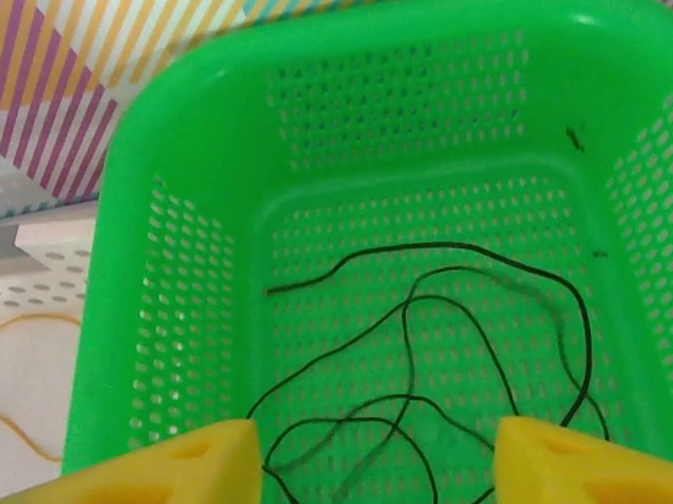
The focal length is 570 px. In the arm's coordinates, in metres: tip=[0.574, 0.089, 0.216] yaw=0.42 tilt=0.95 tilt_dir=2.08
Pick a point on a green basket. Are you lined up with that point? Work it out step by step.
Green basket: at (555, 124)
Spot straight below the gripper: (429, 503)
Gap right in the picture ≈ 0.080 m
Gap up in the picture ≈ 0.183 m
Picture right, in the arm's axes = (cos(yaw), sin(yaw)) = (cos(0.42), sin(0.42)) = (0.913, 0.408)
Picture up, in the arm's axes = (-sin(yaw), cos(yaw)) = (-0.408, 0.913)
Move = gap right × picture right + gap up × picture up = 0.080 × (0.913, 0.408) + 0.183 × (-0.408, 0.913) = (-0.002, 0.200) m
Target = tip + move = (0.574, 0.089) + (-0.002, 0.200) = (0.572, 0.289) m
Distance to move = √((-0.002)² + 0.200²) = 0.200 m
Lined up (within 0.02 m)? 0.200 ≥ 0.02, so no
